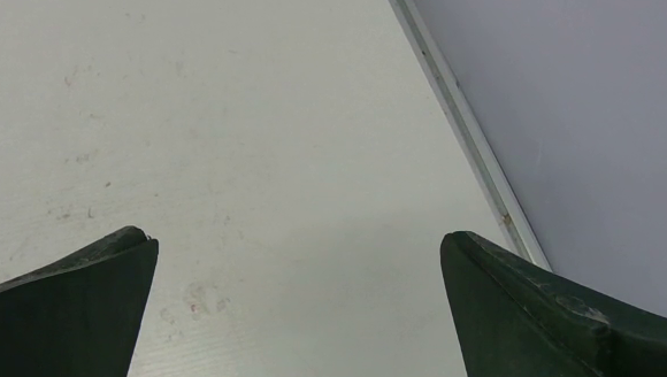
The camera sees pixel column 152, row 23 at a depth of 49.3 cm.
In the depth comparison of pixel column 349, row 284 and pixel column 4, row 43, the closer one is pixel column 349, row 284.
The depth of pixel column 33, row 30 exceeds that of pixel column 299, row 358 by 10.7 cm.
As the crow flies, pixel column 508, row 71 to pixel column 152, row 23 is 35.1 cm.
